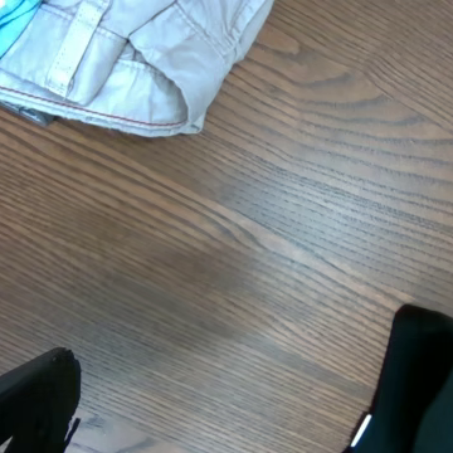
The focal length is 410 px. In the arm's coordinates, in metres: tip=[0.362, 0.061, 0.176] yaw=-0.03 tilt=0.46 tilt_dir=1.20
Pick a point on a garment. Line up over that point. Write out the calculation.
Garment: at (118, 63)
Where the gripper would land: (230, 269)
Offset right in the picture ≈ -0.063 m
Offset up in the picture ≈ 0.117 m
Picture right, in the arm's axes = (cos(yaw), sin(yaw)) = (cos(-0.03), sin(-0.03)) = (1.000, -0.030)
Picture up, in the arm's axes = (-sin(yaw), cos(yaw)) = (0.030, 1.000)
Move = offset right × picture right + offset up × picture up = -0.063 × (1.000, -0.030) + 0.117 × (0.030, 1.000) = (-0.059, 0.119) m
New position = tip + move = (0.362, 0.061) + (-0.059, 0.119) = (0.303, 0.180) m
Length of the move = √((-0.059)² + 0.119²) = 0.133 m
Lined up to begin with (within 0.02 m)? 0.133 ≥ 0.02, so no
